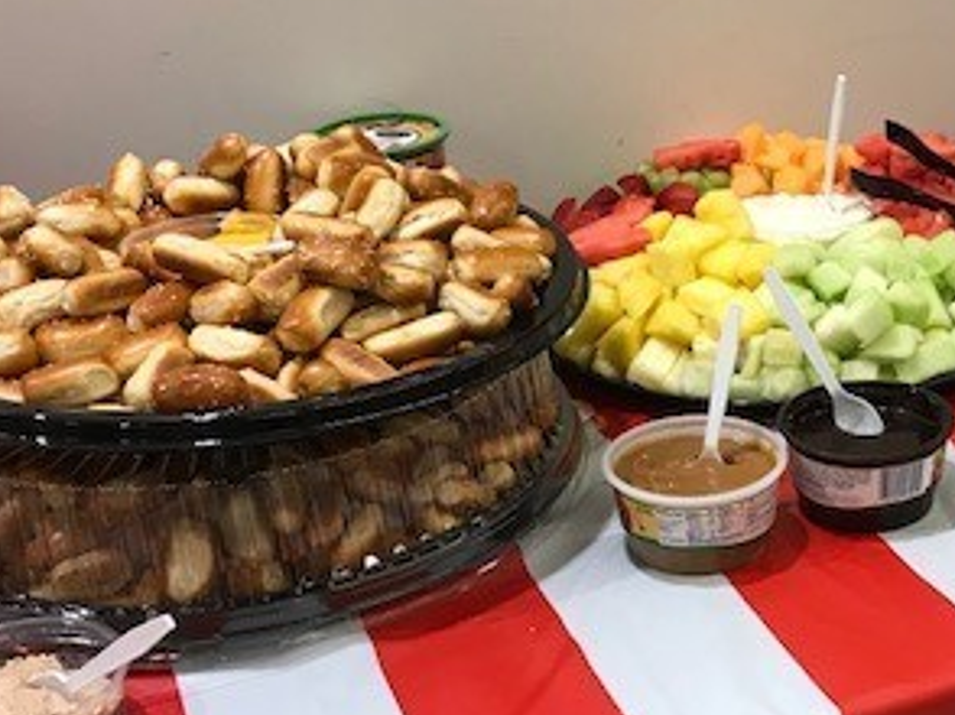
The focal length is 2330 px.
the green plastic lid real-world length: 0.1 metres
